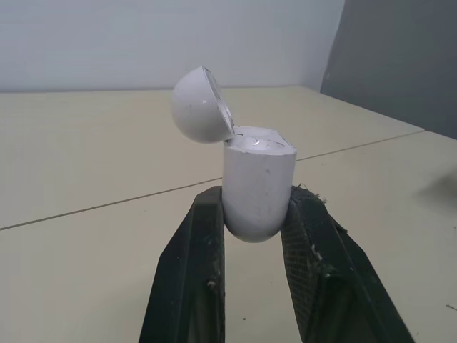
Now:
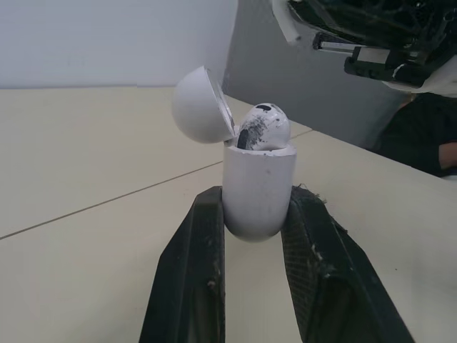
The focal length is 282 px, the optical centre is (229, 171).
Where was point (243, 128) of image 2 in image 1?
moved
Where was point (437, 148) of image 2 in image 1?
out of view
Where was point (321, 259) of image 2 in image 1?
on the gripper
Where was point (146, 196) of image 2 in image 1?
hidden
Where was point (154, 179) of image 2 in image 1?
hidden
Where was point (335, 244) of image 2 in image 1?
on the gripper
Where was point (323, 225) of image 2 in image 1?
on the gripper
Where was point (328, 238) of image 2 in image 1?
on the gripper
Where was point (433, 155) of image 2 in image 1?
out of view
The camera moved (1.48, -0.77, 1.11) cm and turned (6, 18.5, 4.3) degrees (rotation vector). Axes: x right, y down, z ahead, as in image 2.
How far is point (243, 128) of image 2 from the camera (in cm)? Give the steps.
In image 1: it moved, so can't triangulate
Depth: about 7.7 cm
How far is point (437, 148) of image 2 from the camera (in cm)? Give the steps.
In image 1: out of view, so can't triangulate
Depth: about 87.5 cm
